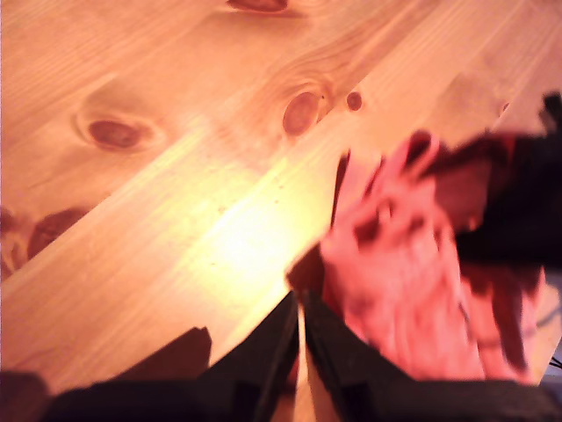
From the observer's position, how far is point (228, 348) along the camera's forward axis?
204mm

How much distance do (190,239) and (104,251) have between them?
4.1cm

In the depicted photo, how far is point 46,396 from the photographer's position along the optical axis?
17.6 centimetres

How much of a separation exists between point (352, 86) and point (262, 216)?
0.114m

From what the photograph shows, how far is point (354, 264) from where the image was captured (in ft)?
0.716

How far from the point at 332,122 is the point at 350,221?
67mm

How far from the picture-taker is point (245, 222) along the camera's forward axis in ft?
0.732

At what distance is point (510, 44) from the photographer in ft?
1.110

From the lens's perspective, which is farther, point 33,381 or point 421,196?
point 421,196

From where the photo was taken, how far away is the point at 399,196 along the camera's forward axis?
9.91 inches

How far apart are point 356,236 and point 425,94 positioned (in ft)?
0.430

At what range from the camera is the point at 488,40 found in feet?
1.081

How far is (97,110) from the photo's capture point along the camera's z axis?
0.209 meters

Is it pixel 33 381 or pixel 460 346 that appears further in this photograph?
pixel 460 346

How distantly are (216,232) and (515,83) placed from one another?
27.9 cm

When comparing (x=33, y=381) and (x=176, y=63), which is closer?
(x=33, y=381)

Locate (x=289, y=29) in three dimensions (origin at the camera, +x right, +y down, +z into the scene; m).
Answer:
(-0.001, -0.125, 0.262)

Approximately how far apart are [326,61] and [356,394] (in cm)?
24.3

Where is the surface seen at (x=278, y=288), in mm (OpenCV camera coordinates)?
(-7, 39, 220)

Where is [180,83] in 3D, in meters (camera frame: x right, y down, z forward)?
(-0.063, -0.077, 0.228)

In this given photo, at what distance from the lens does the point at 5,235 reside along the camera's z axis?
0.603 feet
